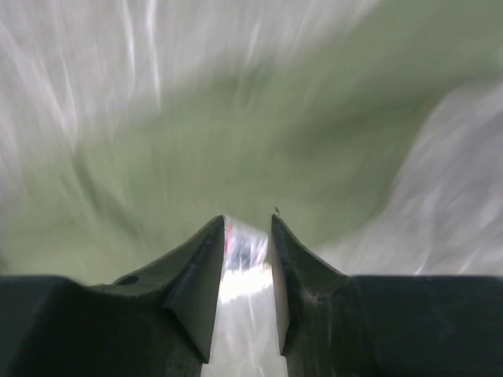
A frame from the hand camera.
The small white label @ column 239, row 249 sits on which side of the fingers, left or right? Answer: left
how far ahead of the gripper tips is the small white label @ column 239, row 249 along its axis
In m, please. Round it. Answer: 0.06
